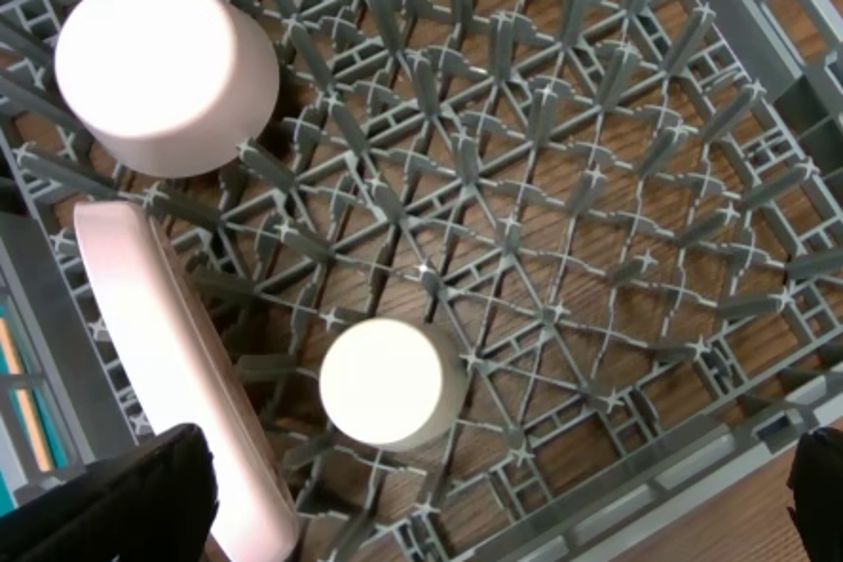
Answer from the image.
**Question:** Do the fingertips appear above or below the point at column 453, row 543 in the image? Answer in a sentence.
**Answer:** The fingertips appear above the point at column 453, row 543 in the image.

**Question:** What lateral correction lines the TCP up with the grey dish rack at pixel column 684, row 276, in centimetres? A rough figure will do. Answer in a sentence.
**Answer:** Compared with the fingertips, the grey dish rack at pixel column 684, row 276 sits off to the side by 11 cm right.

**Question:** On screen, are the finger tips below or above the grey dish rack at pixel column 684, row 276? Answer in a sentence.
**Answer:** In the frame, the finger tips are below the grey dish rack at pixel column 684, row 276.

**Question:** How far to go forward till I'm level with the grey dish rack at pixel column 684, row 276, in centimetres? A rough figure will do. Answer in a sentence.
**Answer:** Looking down the gripper's axis, the fingertips are behind the grey dish rack at pixel column 684, row 276 by 28 cm.

